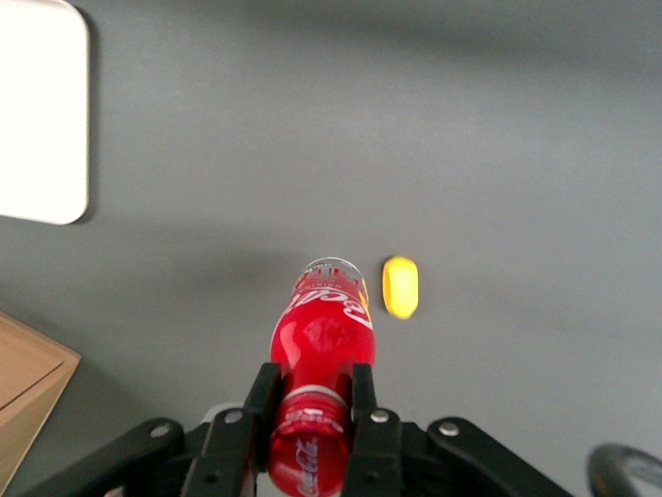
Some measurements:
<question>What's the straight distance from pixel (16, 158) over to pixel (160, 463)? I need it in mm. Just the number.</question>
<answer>572</answer>
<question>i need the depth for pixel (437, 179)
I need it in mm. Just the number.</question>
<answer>514</answer>
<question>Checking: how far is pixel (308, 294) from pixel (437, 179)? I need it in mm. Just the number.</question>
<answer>367</answer>
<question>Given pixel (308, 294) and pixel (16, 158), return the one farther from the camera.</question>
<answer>pixel (16, 158)</answer>
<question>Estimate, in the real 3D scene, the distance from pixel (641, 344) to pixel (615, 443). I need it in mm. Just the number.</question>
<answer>171</answer>
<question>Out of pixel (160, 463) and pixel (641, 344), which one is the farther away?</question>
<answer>pixel (641, 344)</answer>
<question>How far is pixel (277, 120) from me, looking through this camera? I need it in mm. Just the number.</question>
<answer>495</answer>
